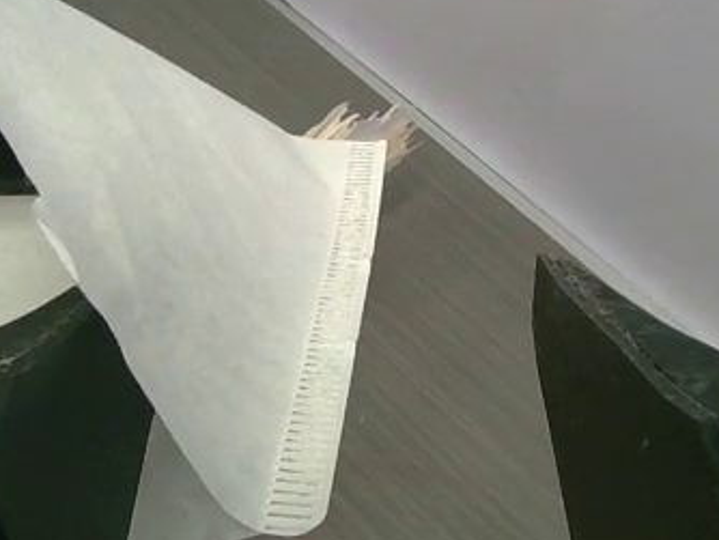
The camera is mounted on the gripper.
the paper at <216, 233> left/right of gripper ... left
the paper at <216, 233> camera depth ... 14.4 centimetres
